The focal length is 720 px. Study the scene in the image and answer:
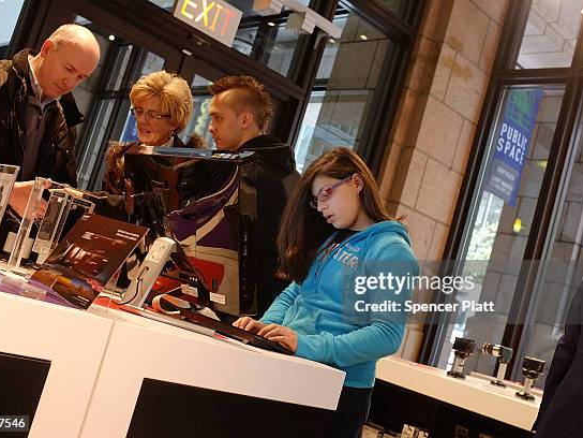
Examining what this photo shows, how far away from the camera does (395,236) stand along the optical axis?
166cm

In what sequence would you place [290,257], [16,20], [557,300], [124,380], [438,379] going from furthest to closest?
[557,300]
[16,20]
[438,379]
[290,257]
[124,380]

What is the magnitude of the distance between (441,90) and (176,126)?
10.4 feet

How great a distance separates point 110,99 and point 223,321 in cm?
248

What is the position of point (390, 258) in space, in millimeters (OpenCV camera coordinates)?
(218, 86, 1588)

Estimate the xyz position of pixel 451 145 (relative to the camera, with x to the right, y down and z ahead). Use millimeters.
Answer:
(1176, -539, 5303)

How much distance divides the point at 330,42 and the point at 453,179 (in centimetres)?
137

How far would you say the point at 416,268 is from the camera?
1621 mm

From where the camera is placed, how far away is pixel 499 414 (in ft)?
7.20

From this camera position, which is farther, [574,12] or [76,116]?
[574,12]

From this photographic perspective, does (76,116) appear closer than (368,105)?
Yes

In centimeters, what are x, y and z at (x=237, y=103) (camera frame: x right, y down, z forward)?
(-17, -36, 227)

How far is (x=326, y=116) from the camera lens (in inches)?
195

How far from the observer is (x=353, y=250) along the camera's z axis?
1.69m

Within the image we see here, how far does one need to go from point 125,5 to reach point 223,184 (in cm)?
270

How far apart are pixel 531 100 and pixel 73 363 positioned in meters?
4.99

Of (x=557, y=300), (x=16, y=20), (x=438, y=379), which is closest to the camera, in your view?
(x=438, y=379)

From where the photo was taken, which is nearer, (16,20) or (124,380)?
(124,380)

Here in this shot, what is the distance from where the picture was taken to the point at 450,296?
12.7 ft

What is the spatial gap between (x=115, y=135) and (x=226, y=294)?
2.49m

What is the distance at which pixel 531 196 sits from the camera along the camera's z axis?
5071 millimetres

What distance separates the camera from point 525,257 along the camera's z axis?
196 inches

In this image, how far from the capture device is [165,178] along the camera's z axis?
1.47 m
